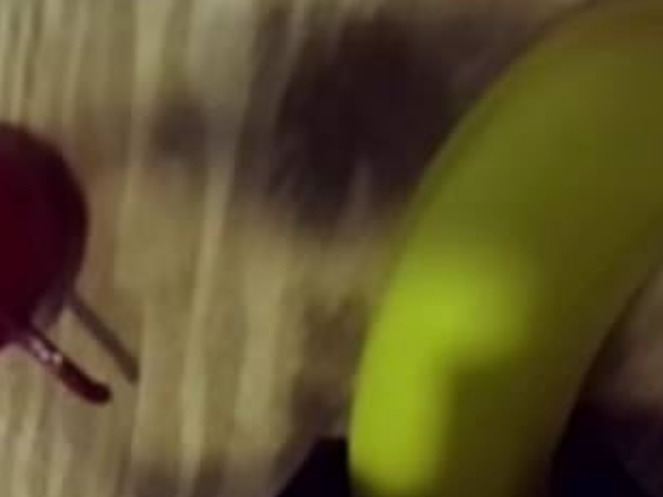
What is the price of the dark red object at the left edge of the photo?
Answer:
The price of the dark red object cannot be determined from the photo.
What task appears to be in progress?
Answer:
The gripper appears to be reaching for or grasping the banana, although the photo does not confirm which.
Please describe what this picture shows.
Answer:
The picture shows a blurry close-up of a curved, yellow-green banana on the right and a rounded dark red object with a stem-like projection on the left, against a surface with a wood-like grain and dark patches.
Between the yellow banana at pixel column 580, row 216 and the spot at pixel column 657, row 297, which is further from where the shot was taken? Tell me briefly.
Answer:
My answer is the spot at pixel column 657, row 297.
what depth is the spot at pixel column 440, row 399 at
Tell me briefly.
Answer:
The camera is 114 mm from the spot at pixel column 440, row 399.
